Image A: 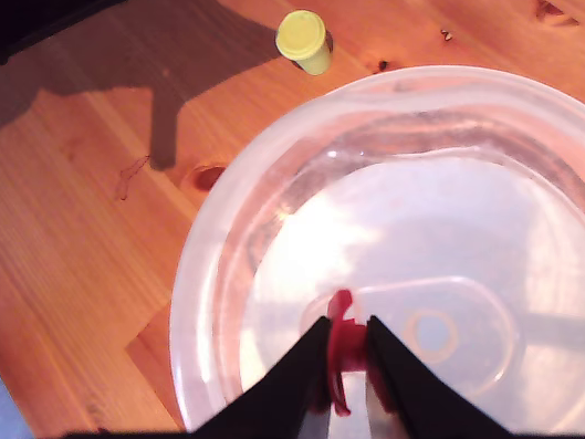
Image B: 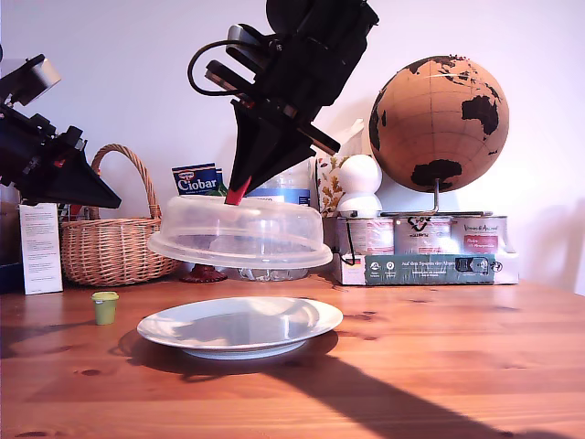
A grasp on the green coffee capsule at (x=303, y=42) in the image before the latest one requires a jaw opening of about 1.4 inches.
